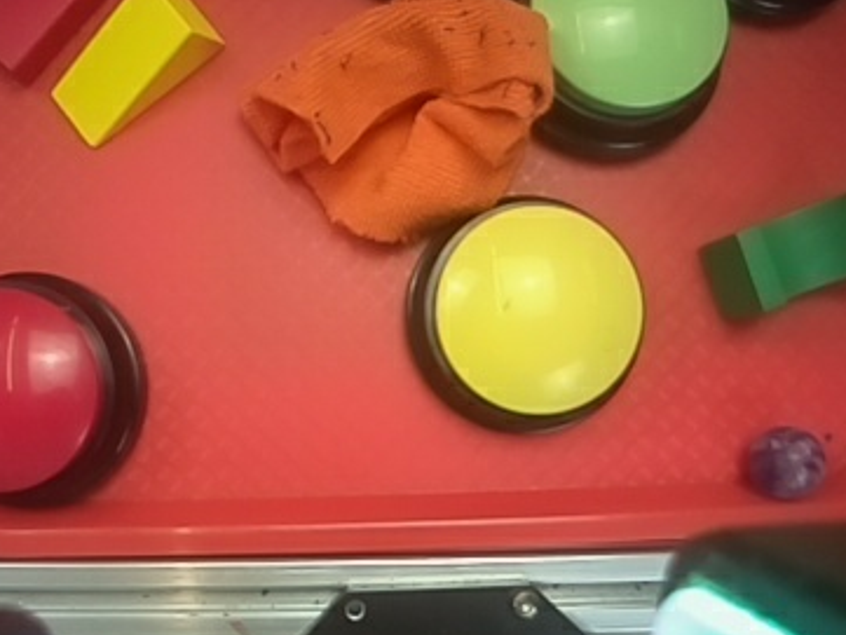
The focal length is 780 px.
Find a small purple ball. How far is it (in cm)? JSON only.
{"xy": [788, 465], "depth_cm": 27.2}
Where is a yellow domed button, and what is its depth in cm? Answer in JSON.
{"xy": [533, 305], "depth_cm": 25.9}
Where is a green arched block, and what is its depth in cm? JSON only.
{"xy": [807, 254], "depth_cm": 28.2}
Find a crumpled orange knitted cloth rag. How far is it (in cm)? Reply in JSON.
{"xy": [408, 101], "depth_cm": 28.2}
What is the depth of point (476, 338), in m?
0.259
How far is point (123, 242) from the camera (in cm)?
29.1
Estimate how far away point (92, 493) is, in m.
0.285
